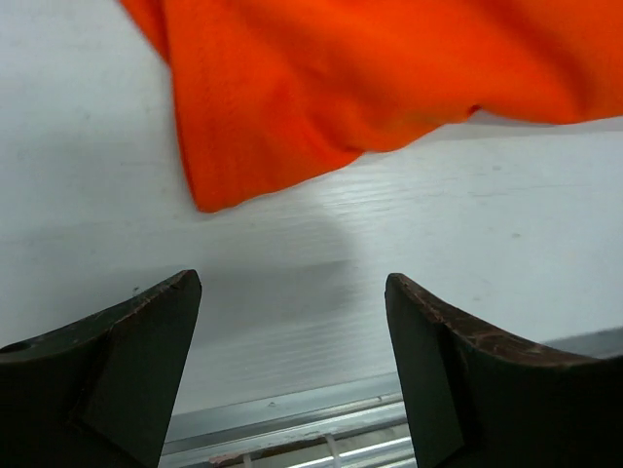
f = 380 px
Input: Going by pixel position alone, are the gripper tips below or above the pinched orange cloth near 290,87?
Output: Below.
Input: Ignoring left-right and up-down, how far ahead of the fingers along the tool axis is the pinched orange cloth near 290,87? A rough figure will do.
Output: About 5cm.
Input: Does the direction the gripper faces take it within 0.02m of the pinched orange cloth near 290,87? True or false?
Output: False.
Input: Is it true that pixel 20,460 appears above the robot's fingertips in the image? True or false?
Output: False.
